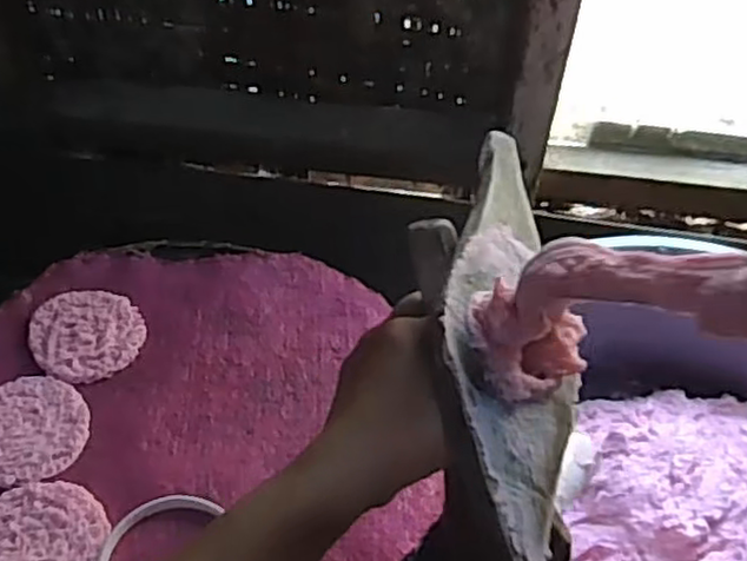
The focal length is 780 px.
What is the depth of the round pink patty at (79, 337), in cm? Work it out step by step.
Edges: (27, 337), (147, 337)
Physical size ~ 8.6 cm
Apparent size = 147 - 27 = 120 px
Distance = focal length * physical size / apparent size = 780 * 8.6 / 120 = 55.9 cm
